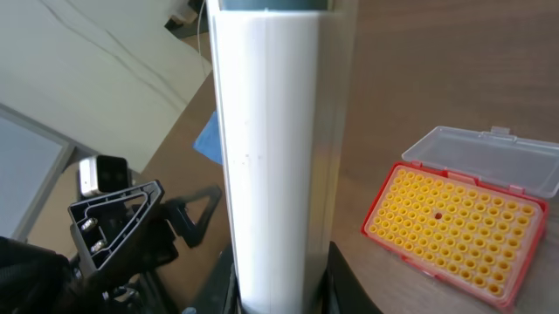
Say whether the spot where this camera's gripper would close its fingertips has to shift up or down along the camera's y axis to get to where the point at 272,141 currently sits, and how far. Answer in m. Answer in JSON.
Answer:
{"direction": "up", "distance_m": 0.034}

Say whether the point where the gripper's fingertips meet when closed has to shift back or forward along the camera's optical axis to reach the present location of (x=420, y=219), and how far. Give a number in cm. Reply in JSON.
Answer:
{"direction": "forward", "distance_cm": 15.7}

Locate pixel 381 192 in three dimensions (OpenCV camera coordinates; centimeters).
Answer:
(10.5, 3.5, 28.9)

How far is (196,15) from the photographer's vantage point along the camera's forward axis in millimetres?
1354

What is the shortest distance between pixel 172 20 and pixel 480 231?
5.741 feet

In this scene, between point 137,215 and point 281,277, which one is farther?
point 137,215

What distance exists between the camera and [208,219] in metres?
0.331

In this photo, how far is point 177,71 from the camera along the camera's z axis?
169.0 centimetres

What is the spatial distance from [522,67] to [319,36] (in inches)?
15.49

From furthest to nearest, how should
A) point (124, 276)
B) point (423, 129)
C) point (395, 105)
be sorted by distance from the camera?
point (395, 105)
point (423, 129)
point (124, 276)

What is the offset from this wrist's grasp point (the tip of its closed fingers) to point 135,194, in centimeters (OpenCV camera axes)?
(-12.1, 0.0, 14.2)

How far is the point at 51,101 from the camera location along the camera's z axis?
1.396 metres

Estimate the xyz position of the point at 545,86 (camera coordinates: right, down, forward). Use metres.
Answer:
(0.282, -0.075, 0.298)

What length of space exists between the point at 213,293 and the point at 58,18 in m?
1.734

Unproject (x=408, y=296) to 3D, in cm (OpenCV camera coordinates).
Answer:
(13.0, 13.8, 28.2)

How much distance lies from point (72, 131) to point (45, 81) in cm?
26.0

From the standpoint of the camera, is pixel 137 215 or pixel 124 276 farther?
pixel 124 276

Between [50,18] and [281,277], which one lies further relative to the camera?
[50,18]

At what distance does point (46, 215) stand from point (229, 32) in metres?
1.836

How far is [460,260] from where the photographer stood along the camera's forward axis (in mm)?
222

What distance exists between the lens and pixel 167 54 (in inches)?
64.23

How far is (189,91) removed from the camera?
1770 mm

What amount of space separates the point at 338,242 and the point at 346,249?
15 millimetres

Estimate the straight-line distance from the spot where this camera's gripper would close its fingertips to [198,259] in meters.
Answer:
0.459

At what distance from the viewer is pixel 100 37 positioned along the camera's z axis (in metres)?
1.423

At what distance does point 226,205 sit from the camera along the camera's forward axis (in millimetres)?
536

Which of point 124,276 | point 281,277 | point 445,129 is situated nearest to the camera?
point 281,277
